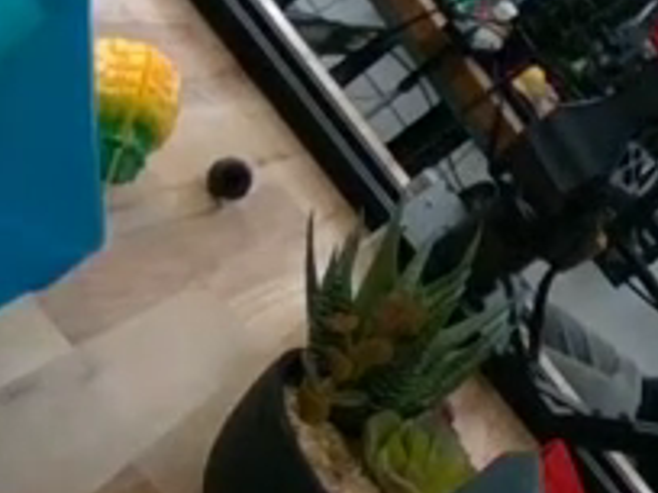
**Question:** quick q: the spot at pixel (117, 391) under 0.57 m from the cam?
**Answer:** yes

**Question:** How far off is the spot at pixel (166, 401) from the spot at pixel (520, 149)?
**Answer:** 0.410 m

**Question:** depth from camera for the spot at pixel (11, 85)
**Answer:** 0.434 m

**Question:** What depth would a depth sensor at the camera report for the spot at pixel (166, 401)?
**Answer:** 0.434 m

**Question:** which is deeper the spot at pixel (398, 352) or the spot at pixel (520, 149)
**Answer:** the spot at pixel (520, 149)

